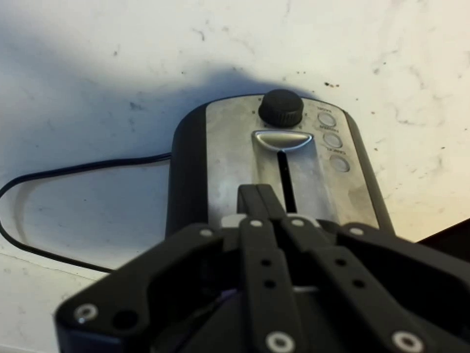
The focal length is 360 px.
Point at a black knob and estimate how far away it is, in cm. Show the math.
Position in the image: (281, 108)
Endpoints: (260, 105), (302, 111)
Span in the image = √((302 - 260)² + (111 - 105)²) = 42 px
Physical span ≈ 2.7 cm
Depth = focal length × physical span / span in the image = 360 × 2.7 / 42 = 23.1 cm
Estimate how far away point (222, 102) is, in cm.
25.8
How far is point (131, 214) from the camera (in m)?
0.409
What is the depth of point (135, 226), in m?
0.425
